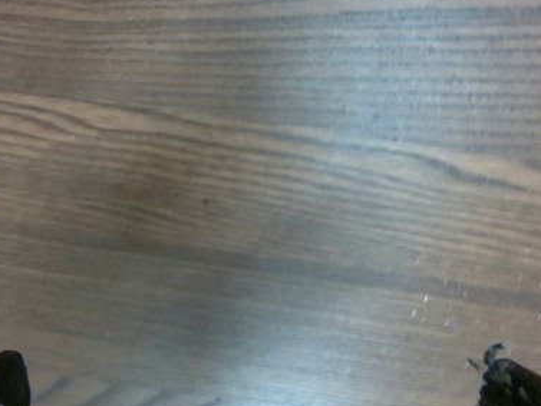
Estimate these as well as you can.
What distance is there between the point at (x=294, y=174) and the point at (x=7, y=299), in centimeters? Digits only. 18.2
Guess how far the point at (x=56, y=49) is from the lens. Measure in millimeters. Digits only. 245
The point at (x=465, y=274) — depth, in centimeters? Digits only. 26.4
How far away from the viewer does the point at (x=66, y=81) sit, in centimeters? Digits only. 24.7
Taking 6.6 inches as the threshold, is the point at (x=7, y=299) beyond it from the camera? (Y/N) Y
